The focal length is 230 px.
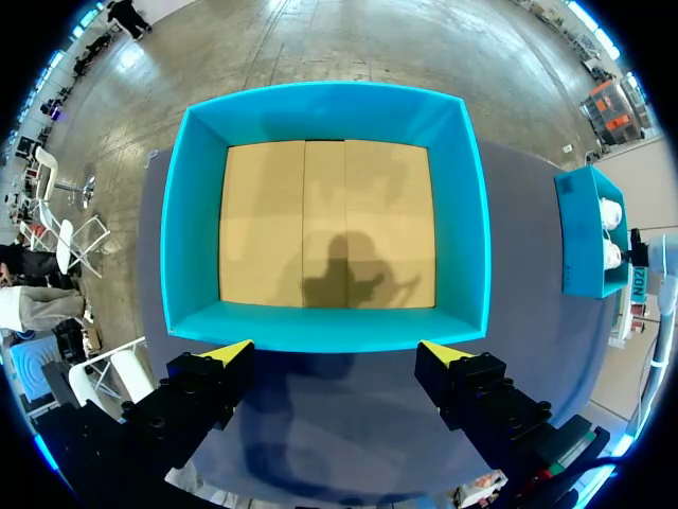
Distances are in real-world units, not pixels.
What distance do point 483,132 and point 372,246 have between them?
146.2 cm

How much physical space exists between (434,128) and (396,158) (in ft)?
0.28

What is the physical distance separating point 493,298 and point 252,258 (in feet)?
1.43

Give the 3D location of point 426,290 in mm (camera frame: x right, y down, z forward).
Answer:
(144, 48, 339)

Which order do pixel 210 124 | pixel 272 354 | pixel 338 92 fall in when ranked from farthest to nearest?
pixel 272 354 → pixel 210 124 → pixel 338 92

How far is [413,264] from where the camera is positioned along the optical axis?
33.9 cm

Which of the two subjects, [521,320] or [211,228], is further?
[521,320]

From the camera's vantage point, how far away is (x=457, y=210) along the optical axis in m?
0.26

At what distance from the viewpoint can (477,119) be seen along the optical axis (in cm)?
108.8

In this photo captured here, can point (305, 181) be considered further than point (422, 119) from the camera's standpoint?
Yes

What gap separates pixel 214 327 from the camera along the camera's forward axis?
0.23 m

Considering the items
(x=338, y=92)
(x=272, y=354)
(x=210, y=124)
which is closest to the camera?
(x=338, y=92)

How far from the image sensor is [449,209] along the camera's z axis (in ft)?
0.94

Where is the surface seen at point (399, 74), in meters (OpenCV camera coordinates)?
(0.432, -1.274, 1.104)

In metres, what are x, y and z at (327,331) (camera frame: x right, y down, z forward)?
(-0.010, 0.080, 0.243)

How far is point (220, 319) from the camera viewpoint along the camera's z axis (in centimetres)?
25.3

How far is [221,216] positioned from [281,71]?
1.47 m

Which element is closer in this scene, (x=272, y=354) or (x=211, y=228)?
(x=211, y=228)

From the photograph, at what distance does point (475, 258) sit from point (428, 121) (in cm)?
20.3

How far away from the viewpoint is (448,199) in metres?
0.29

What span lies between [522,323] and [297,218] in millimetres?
505

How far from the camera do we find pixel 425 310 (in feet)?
1.05

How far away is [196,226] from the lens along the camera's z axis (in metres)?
0.27
